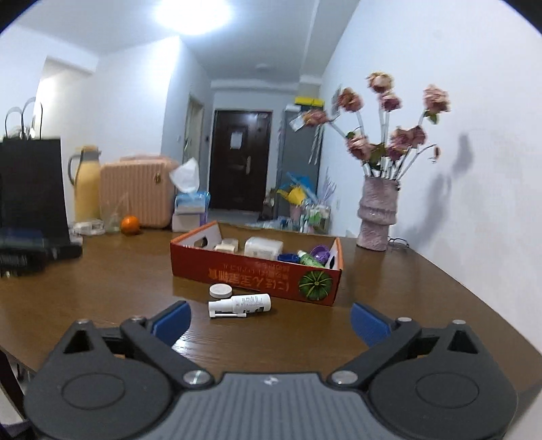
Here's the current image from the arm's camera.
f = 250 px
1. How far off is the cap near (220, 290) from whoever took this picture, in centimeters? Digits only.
43.1
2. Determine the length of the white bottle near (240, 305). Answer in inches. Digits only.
3.8
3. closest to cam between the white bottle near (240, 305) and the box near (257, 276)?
white bottle
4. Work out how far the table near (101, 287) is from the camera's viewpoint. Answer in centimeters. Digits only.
39.9
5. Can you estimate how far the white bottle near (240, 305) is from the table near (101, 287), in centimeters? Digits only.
28.0
